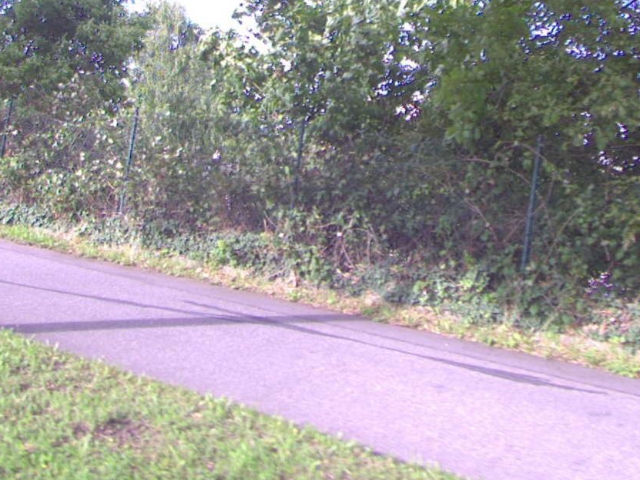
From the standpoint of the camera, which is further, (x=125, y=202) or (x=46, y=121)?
(x=46, y=121)

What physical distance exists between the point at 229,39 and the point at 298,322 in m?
5.94

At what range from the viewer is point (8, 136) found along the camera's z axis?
11.2 metres

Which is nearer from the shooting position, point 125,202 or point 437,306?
point 437,306

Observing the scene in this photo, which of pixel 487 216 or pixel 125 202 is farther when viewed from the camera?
pixel 125 202

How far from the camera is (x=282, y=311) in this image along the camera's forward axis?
7485 mm

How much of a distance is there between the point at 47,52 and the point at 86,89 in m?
2.60

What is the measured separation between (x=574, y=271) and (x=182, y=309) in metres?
3.67

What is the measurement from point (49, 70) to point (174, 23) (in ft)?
118

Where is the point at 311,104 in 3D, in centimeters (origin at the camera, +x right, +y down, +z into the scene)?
(-14, -198, 1146)

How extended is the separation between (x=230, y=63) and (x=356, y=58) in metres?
2.05

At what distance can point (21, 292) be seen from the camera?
7.04m

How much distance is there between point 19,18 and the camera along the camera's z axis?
13.2 meters

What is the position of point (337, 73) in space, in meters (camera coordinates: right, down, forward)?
(0.26, -2.39, 11.20)

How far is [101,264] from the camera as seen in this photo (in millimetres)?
9033

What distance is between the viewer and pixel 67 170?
38.5 ft

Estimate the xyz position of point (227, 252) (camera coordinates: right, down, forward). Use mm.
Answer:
(-1103, 139, 8981)

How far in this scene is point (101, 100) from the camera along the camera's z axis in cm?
1273

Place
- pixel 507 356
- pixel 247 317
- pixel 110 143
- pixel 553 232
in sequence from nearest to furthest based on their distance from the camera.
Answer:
1. pixel 507 356
2. pixel 247 317
3. pixel 553 232
4. pixel 110 143

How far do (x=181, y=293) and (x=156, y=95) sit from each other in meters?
41.1

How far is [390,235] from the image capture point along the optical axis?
8.88m

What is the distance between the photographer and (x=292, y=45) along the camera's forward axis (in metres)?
10.0

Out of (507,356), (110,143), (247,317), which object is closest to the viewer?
(507,356)
